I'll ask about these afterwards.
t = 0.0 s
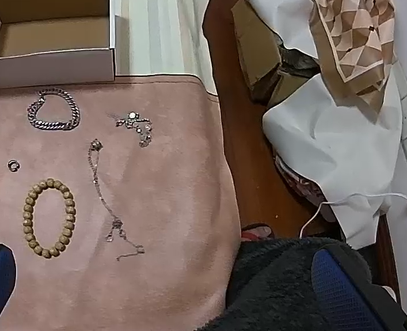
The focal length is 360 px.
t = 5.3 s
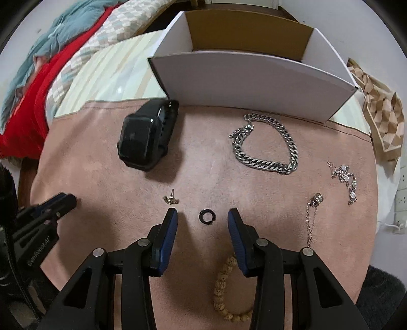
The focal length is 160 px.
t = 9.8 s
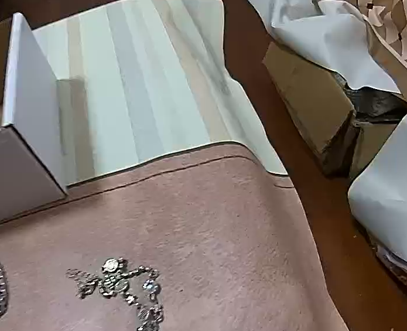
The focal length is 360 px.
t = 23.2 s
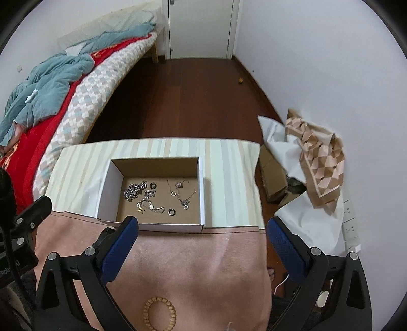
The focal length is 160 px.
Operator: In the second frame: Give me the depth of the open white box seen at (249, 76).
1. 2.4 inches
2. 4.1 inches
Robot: 2
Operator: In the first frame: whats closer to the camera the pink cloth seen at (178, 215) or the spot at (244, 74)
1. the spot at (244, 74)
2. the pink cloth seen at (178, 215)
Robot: 2
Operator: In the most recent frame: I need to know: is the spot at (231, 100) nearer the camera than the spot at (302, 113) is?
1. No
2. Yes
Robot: 1
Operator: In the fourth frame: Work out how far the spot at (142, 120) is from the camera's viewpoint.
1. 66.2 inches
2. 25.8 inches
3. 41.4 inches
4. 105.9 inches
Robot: 3
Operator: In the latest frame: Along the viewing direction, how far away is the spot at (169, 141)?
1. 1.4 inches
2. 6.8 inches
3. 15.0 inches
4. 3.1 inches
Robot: 3
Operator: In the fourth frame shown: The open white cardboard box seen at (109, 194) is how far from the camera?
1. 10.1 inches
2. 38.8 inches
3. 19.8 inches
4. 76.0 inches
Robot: 1
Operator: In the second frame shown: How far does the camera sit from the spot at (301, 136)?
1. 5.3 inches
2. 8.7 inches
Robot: 1
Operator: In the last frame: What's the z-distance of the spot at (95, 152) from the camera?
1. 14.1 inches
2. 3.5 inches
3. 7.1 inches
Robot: 1
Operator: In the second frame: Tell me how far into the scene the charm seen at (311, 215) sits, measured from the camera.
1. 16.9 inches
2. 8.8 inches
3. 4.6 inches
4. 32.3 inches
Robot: 3
